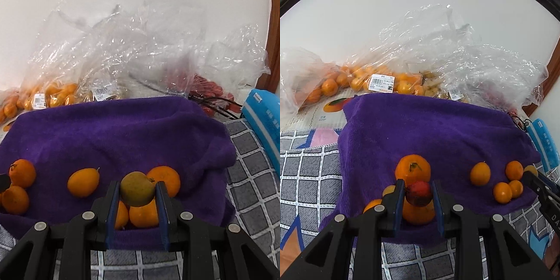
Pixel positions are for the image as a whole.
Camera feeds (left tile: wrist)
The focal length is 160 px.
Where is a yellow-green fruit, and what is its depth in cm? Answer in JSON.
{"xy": [137, 192], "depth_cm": 11.1}
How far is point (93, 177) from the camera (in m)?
0.179
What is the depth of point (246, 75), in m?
0.303
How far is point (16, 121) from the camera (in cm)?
25.2
